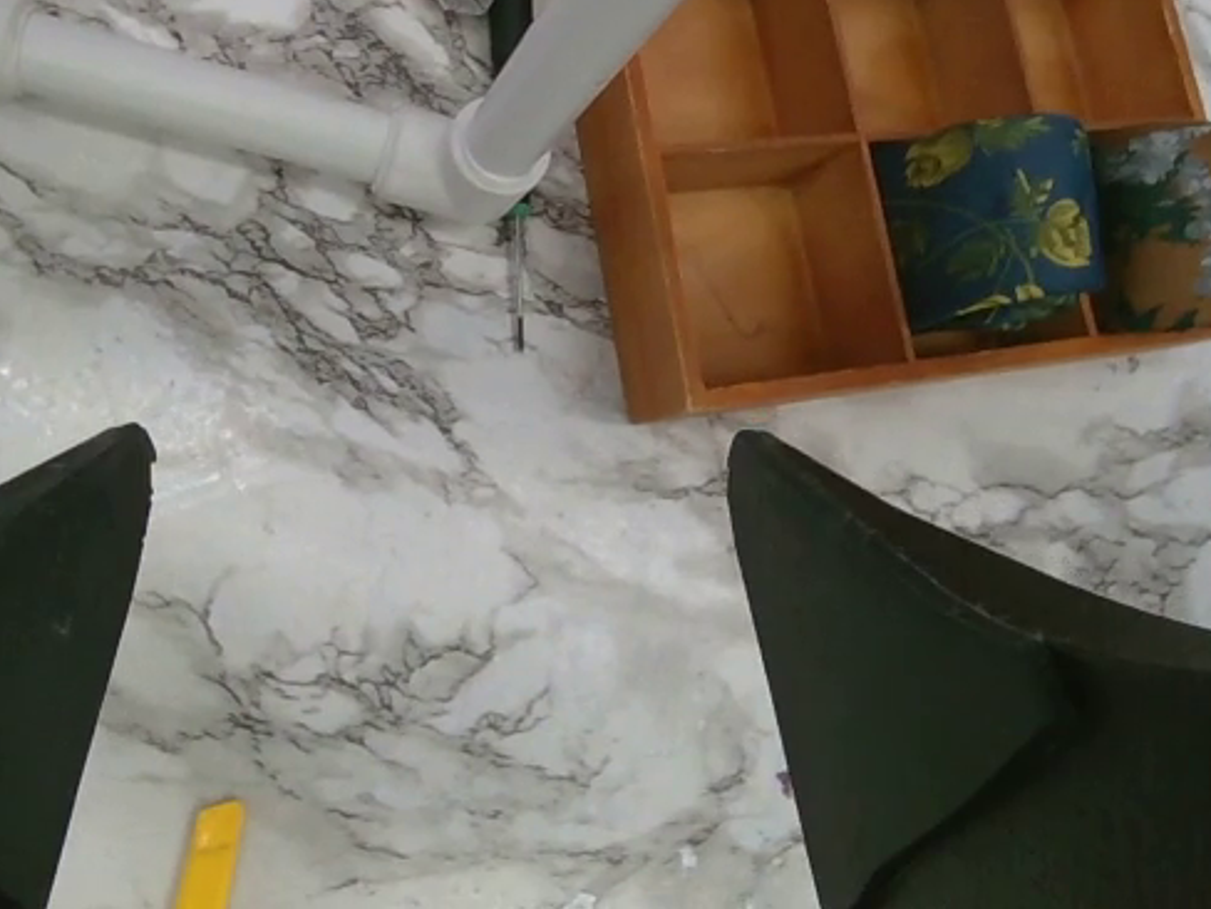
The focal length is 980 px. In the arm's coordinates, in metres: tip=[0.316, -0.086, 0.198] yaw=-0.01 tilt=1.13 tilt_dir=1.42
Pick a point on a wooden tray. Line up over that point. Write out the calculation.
Wooden tray: at (872, 371)
Where the gripper would land: (308, 511)
Offset right in the image ~ 0.184 m
Offset up in the image ~ 0.047 m
Image right, in the arm's axes = (cos(yaw), sin(yaw)) = (cos(-0.01), sin(-0.01)) = (1.000, -0.010)
Image up, in the arm's axes = (-sin(yaw), cos(yaw)) = (0.010, 1.000)
Move = offset right * image right + offset up * image up = 0.184 * (1.000, -0.010) + 0.047 * (0.010, 1.000) = (0.184, 0.045) m
Target = tip + move = (0.316, -0.086) + (0.184, 0.045) = (0.500, -0.041) m
Distance to move = sqrt(0.184**2 + 0.045**2) = 0.189 m
Lined up already (within 0.02 m)? 0.189 >= 0.02, so no
